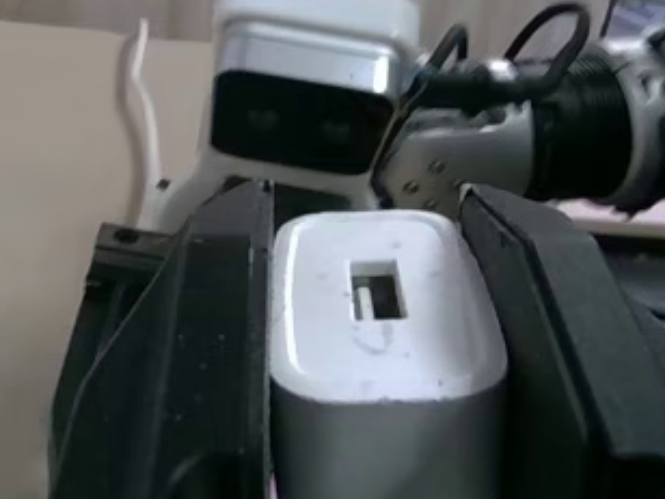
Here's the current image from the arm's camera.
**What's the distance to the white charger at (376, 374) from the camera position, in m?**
0.076 metres.

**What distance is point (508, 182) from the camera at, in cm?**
31.7 centimetres, roughly.

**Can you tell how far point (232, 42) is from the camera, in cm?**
Close to 18.9 centimetres.

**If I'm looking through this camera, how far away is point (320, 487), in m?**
It's 0.079 metres away.

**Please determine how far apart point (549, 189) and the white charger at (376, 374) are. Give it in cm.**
It's about 26.2 centimetres.

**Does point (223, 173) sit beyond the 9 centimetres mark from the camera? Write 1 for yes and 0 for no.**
1

